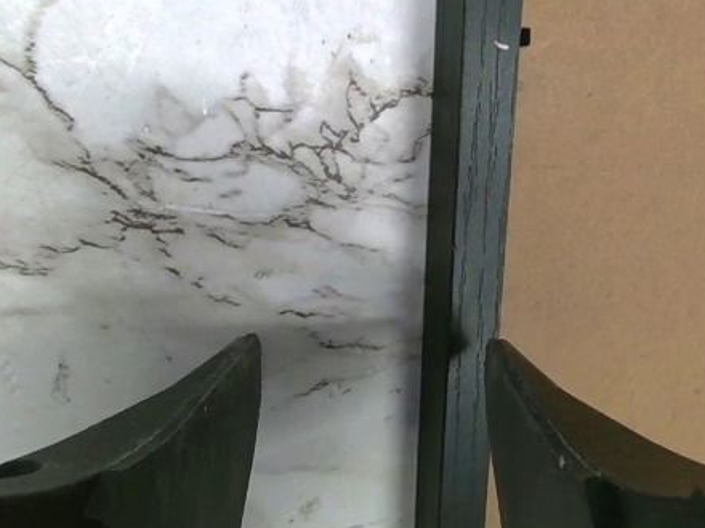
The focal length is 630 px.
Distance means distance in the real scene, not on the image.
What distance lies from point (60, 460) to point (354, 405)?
95mm

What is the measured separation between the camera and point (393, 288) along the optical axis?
0.537 feet

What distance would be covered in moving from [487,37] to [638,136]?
0.056 meters

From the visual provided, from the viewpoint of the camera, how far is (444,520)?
0.167m

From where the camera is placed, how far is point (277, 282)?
0.504 feet

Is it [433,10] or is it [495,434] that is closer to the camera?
[495,434]

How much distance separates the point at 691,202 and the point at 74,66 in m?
0.163

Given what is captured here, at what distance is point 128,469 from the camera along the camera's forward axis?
78mm

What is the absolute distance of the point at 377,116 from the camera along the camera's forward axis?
15.2 centimetres

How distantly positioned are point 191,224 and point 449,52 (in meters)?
0.072

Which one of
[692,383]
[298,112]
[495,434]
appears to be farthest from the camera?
[692,383]

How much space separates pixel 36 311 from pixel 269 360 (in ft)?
0.172

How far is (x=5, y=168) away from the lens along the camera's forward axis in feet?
0.430

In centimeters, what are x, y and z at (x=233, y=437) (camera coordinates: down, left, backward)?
(3.4, 2.3, -12.3)

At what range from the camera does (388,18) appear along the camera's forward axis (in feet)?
0.486

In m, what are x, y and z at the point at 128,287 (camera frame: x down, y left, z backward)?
(0.005, 0.049, -0.143)

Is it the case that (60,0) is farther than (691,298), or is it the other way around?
(691,298)

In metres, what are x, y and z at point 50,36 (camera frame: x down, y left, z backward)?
(-0.045, 0.059, -0.128)

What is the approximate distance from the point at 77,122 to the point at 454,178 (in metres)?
0.082

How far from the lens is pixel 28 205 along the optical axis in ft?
0.438

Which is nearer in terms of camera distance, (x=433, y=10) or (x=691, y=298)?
(x=433, y=10)

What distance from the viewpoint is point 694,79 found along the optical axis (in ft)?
0.549

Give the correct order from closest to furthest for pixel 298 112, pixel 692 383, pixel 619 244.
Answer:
pixel 298 112
pixel 619 244
pixel 692 383
